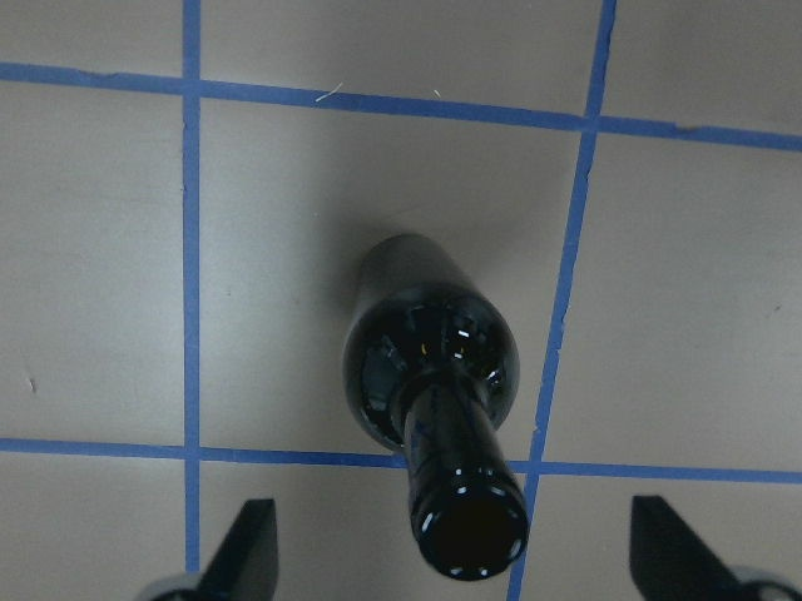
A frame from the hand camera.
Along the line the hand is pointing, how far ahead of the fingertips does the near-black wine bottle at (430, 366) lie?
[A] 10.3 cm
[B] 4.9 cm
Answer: B
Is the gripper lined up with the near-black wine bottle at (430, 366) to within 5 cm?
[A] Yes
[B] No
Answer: A
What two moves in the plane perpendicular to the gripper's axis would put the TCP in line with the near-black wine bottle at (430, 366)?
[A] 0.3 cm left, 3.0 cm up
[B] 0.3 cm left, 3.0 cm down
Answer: A
